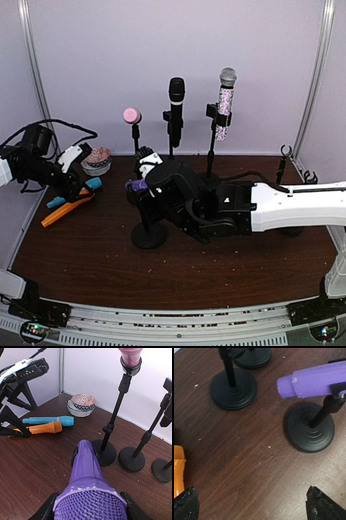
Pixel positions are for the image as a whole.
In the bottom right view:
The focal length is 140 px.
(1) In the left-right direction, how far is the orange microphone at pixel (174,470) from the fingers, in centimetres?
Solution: 15.2 to the left
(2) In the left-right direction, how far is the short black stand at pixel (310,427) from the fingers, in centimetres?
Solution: 12.3 to the right
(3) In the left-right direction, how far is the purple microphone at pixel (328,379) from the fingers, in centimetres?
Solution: 6.9 to the right
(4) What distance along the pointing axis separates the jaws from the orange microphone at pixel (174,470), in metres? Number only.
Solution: 0.119
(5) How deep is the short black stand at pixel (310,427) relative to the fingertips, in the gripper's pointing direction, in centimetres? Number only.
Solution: 19.8
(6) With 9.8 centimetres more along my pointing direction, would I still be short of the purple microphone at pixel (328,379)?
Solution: No
